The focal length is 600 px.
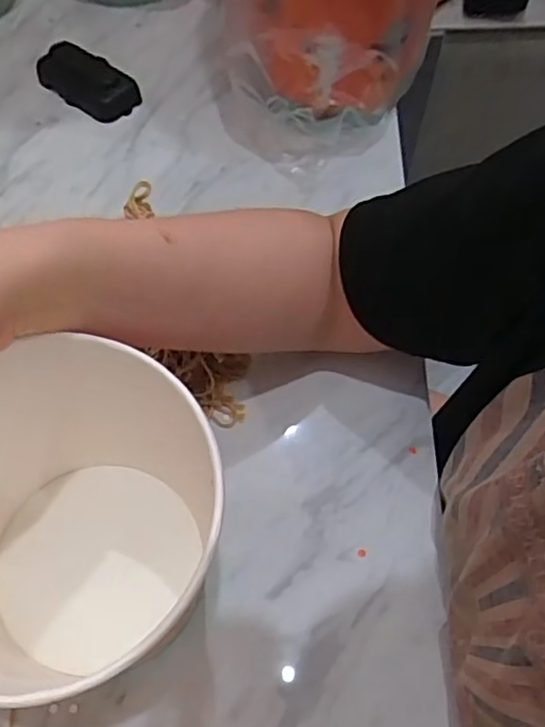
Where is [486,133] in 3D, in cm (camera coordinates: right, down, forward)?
(27.4, -29.1, 85.6)

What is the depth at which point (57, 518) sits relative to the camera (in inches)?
14.33

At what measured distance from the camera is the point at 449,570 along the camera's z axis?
13.78 inches

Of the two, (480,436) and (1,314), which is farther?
(480,436)

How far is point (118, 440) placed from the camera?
38.9cm

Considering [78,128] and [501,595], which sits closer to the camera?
[501,595]

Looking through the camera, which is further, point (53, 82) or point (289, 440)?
point (53, 82)

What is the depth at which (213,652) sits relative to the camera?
13.14 inches

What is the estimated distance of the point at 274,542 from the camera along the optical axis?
14.70 inches

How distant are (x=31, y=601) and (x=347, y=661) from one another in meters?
0.19

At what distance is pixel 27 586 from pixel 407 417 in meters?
0.27

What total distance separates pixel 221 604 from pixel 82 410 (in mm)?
150

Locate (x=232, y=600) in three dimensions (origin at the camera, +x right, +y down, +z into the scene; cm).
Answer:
(-2.5, 14.5, 35.0)

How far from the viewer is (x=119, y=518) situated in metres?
0.37

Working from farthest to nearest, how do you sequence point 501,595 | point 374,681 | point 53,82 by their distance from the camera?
1. point 53,82
2. point 374,681
3. point 501,595

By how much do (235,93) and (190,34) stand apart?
17.5 cm

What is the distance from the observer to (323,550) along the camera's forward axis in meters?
0.37

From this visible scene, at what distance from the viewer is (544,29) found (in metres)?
0.81

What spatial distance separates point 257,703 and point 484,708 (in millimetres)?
120

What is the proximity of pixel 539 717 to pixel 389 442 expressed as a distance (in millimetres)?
187

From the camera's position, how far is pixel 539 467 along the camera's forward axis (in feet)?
0.94

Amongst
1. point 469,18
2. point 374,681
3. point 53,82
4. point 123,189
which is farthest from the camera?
point 469,18

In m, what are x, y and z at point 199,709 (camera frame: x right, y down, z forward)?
(-0.041, 0.197, 0.317)
